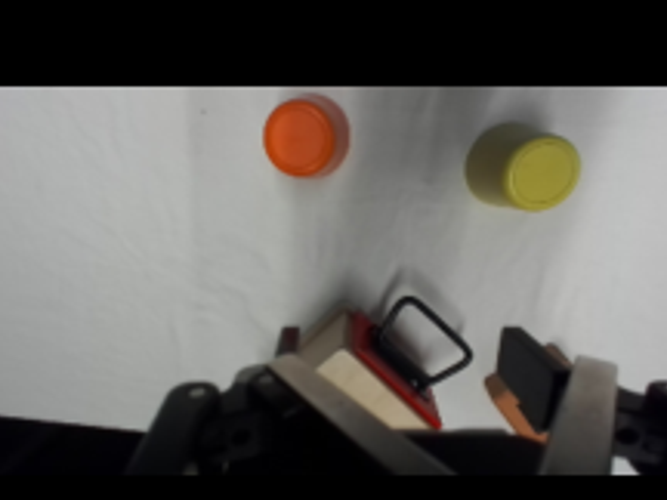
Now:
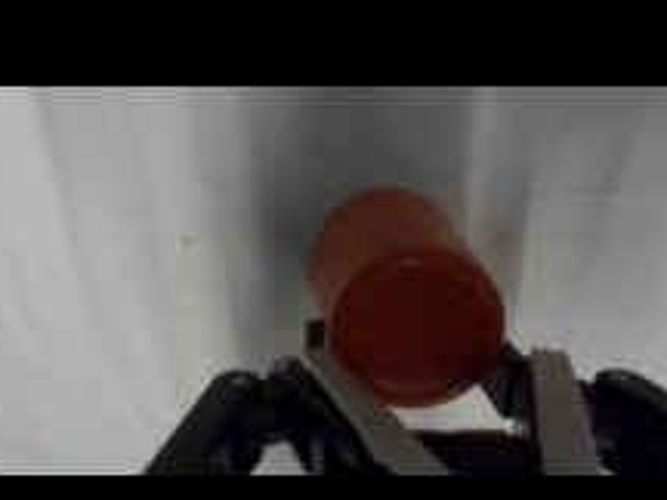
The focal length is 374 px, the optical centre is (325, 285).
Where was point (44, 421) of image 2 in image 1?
[115, 208]
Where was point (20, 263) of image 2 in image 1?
[117, 113]
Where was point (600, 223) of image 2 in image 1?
[413, 128]
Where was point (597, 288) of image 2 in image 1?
[412, 165]
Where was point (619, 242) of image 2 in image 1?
[422, 140]
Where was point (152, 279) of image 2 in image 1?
[184, 130]
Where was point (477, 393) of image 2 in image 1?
[348, 220]
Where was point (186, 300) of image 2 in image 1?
[200, 145]
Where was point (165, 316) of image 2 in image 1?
[188, 153]
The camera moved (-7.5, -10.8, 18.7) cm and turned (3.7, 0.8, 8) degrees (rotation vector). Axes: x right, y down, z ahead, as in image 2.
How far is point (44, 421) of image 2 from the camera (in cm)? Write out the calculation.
Same point in image 1: (115, 208)
Lens distortion: small
Corrected for the turn = (115, 208) rotated by (-3.7, -0.8, -8) degrees = (103, 262)
Disparity in y = 262 - 421 = -159 px
Pixels from centre = 262 - 285 = -23 px
Depth = (focal length × move down - pixels from centre × move ahead) / disparity = (374 × (-10.8) - (-23) × 18.7) / (-159) = (-4039.2 - (-430.1)) / (-159) = -3609.1 / (-159) = 22.7 cm
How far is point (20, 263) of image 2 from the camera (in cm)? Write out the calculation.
Same point in image 1: (117, 113)
Lens distortion: small
Corrected for the turn = (117, 113) rotated by (-3.7, -0.8, -8) degrees = (95, 170)
Disparity in y = 170 - 263 = -93 px
Pixels from centre = 170 - 285 = -115 px
Depth = (focal length × move down - pixels from centre × move ahead) / disparity = (374 × (-10.8) - (-115) × 18.7) / (-93) = (-4039.2 - (-2150.5)) / (-93) = -1888.7 / (-93) = 20.3 cm
